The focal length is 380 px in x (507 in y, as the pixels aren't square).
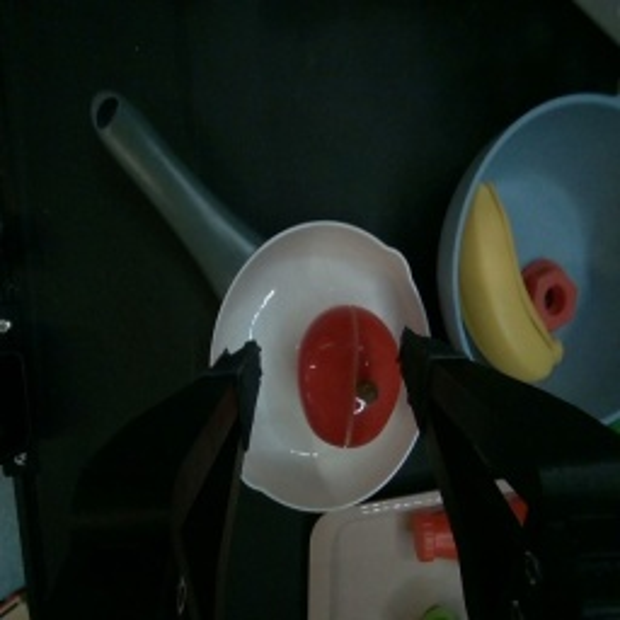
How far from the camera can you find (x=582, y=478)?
71 millimetres

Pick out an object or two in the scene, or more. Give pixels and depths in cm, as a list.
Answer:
- cream pan (267, 291): 21.7 cm
- red fruit (345, 379): 19.4 cm

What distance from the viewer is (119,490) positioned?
2.79 inches

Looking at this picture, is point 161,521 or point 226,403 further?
point 226,403

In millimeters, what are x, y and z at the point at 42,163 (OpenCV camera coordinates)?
(-147, -64, 207)

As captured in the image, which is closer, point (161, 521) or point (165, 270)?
point (161, 521)

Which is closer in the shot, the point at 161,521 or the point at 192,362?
the point at 161,521

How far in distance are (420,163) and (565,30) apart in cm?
10.5

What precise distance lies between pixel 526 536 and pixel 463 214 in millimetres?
132

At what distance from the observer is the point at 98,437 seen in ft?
0.727

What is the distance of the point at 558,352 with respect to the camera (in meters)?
0.217

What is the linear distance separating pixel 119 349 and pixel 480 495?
19.5 cm

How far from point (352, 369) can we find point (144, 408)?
124mm

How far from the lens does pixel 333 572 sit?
0.243 metres

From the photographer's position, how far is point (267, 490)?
20.7 cm

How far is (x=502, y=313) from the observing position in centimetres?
20.0

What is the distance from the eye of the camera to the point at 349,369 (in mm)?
195

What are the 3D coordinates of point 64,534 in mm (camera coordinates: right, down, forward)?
(-146, 96, 224)
